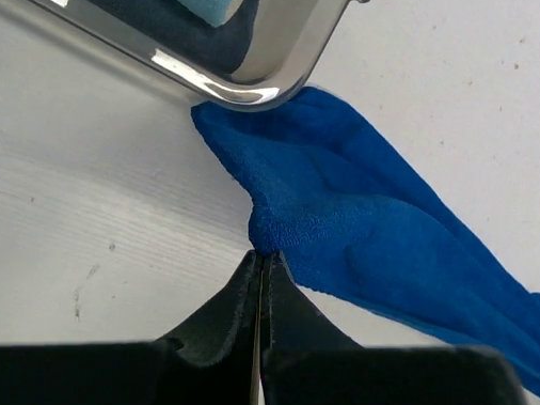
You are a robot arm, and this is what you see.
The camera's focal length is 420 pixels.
In this image, which is closer: the spot at pixel [519, 123] or the spot at pixel [199, 66]? Answer in a sentence.
=> Out of the spot at pixel [519, 123] and the spot at pixel [199, 66], closest to the camera is the spot at pixel [199, 66].
In this image, which is closer: the spot at pixel [423, 82] or the spot at pixel [488, 195]? Answer in a sentence.
=> Out of the spot at pixel [423, 82] and the spot at pixel [488, 195], closest to the camera is the spot at pixel [423, 82].
In this image, which is closer: the spot at pixel [331, 316] or the spot at pixel [266, 81]? Answer in a sentence.
=> Out of the spot at pixel [331, 316] and the spot at pixel [266, 81], closest to the camera is the spot at pixel [266, 81].
depth of the spot at pixel [73, 237]
Answer in a sentence.
=> The distance from the camera to the spot at pixel [73, 237] is 11.7 inches.
how far between the spot at pixel [331, 316] and the spot at pixel [519, 123]
Reply in plain English.
=> Straight-line distance, the spot at pixel [331, 316] to the spot at pixel [519, 123]: 12.0 inches.
